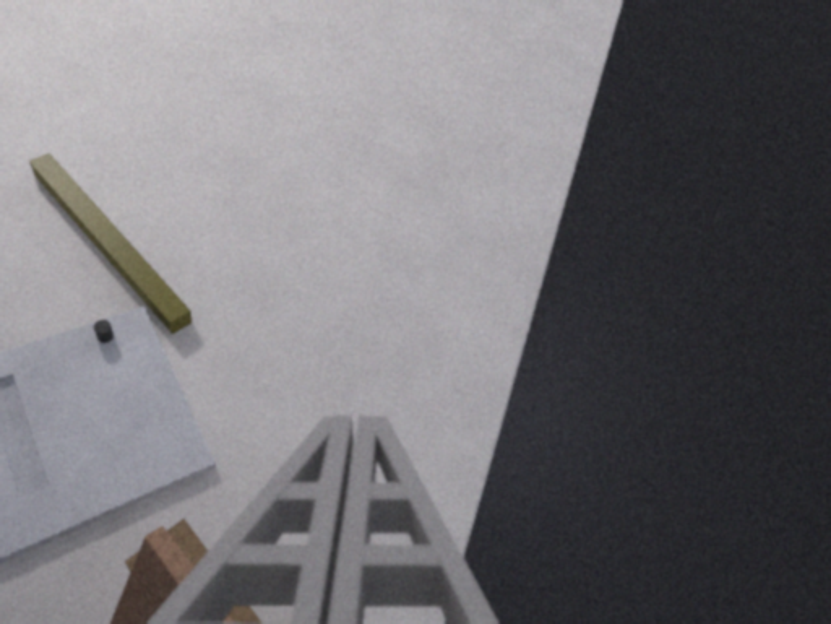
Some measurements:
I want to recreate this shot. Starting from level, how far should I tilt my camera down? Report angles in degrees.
about 54°
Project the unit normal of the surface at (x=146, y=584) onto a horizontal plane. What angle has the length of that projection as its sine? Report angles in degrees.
about 69°
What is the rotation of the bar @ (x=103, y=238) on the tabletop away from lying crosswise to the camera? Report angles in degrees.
about 45°
